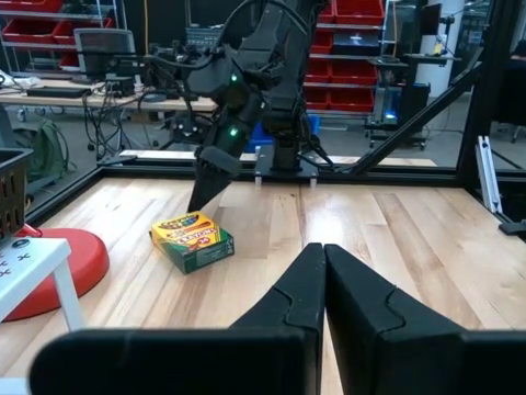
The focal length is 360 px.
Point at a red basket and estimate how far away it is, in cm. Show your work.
Position in the image: (346, 99)
Edge pixels: (329, 100), (373, 100)
Span in pixels = 373 - 329 = 44 px
Physical span ≈ 47.5 cm
Distance from the camera = focal length · physical span / span in pixels = 360 · 47.5 / 44 = 388.6 cm
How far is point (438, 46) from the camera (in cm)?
363.1
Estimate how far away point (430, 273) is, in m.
0.445
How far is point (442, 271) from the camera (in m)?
0.451
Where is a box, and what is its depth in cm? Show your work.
Position in the image: (191, 239)
Edge pixels: (163, 252), (219, 228)
Span in pixels = √((219 - 163)² + (252 - 228)²) = 61 px
Physical span ≈ 7.6 cm
Distance from the camera = focal length · physical span / span in pixels = 360 · 7.6 / 61 = 44.9 cm
